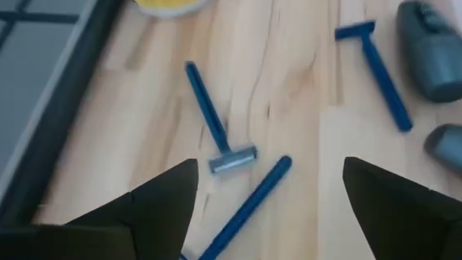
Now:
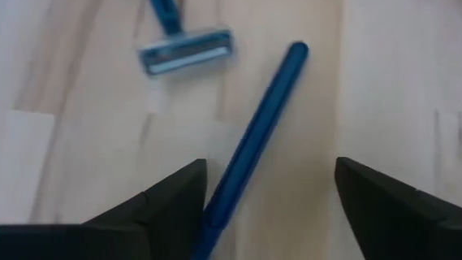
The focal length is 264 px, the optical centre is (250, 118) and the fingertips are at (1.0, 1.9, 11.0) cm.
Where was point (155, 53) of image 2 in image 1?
[216, 161]
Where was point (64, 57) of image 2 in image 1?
[158, 156]
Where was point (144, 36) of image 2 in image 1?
[205, 147]
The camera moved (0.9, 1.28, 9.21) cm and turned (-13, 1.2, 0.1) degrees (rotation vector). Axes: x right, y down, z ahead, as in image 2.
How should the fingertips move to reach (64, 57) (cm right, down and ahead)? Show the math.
Same point in image 1: (158, 156)
Lens distortion: small
With the camera's turn undone = (158, 156) rotated by (13, -1.2, -0.1) degrees = (152, 96)
Disparity in x = 152 - 64 = 88 px
Pixels from centre = 152 - 250 = -98 px
Depth = (focal length × move right - pixels from centre × move ahead) / disparity = (264 × 0.9 - (-98) × 9.21) / 88 = (237.6 - (-902.58)) / 88 = 1140.18 / 88 = 13.0 cm
Right of the camera ≈ -9.3 cm
Down from the camera ≈ -3.1 cm
Offset = (right, down, depth) - fingertips = (-9.3, -3.1, 13.0) - (1.0, 1.9, 11.0) = (-10.3, -5.0, 2.0) cm
Would the fingertips close on that exact spot? no
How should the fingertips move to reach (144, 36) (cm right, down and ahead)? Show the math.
Same point in image 1: (205, 147)
Lens distortion: small
With the camera's turn undone = (205, 147) rotated by (13, -1.2, -0.1) degrees = (199, 87)
Disparity in x = 199 - 144 = 55 px
Pixels from centre = 199 - 250 = -51 px
Depth = (focal length × move right - pixels from centre × move ahead) / disparity = (264 × 0.9 - (-51) × 9.21) / 55 = (237.6 - (-469.71)) / 55 = 707.31 / 55 = 12.9 cm
Right of the camera = (x - centre x) × depth / focal length = (144 - 250) × 12.9 / 264 = -5.2 cm
Down from the camera = (y - centre y) × depth / focal length = (36 - 118) × 12.9 / 264 = -4.0 cm
Offset = (right, down, depth) - fingertips = (-5.2, -4.0, 12.9) - (1.0, 1.9, 11.0) = (-6.2, -5.9, 1.9) cm
Would the fingertips close on that exact spot? no
